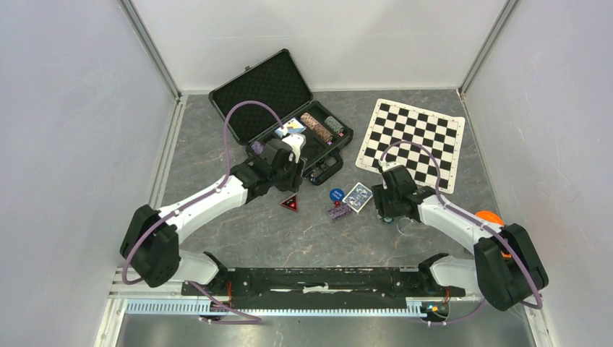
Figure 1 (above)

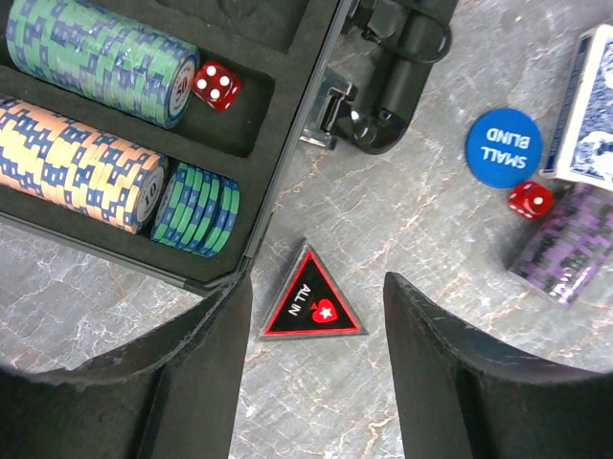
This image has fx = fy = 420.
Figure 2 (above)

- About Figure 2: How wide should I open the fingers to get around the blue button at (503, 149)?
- 0.048 metres
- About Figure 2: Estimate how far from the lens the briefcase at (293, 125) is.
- 0.194 metres
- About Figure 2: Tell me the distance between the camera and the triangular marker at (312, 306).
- 0.251 metres
